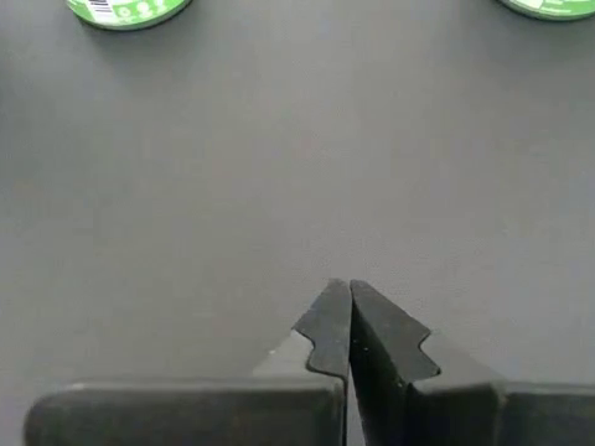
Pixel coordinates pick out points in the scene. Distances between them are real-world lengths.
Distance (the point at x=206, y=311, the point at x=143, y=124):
10.6cm
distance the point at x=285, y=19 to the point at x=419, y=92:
9.1cm
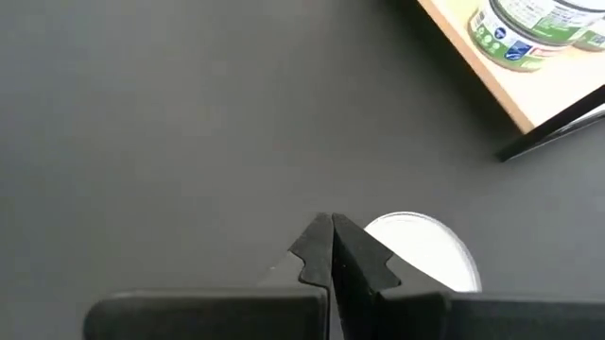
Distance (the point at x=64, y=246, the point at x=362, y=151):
22.9cm
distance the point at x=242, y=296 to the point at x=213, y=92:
26.0cm
